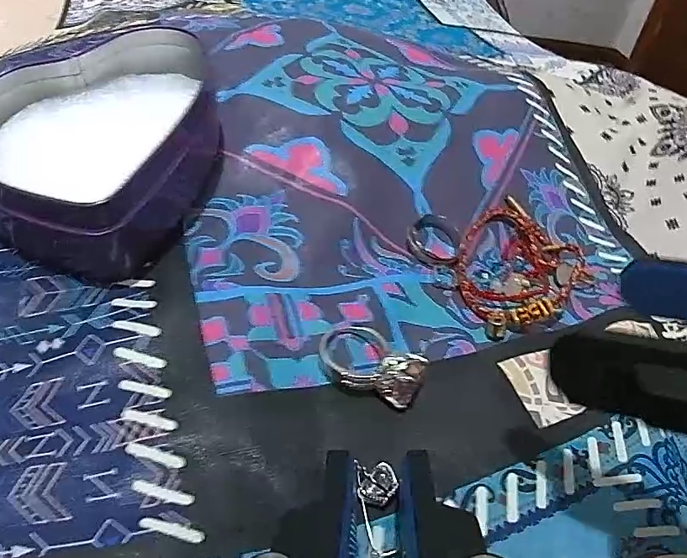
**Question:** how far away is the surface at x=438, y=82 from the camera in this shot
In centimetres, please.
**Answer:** 24.1

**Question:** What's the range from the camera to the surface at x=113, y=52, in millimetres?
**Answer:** 180

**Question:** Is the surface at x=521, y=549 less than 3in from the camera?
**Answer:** No.

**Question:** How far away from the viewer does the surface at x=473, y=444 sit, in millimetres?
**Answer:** 136

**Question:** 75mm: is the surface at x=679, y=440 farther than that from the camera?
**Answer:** Yes.

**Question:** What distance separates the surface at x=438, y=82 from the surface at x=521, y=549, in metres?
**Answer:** 0.210

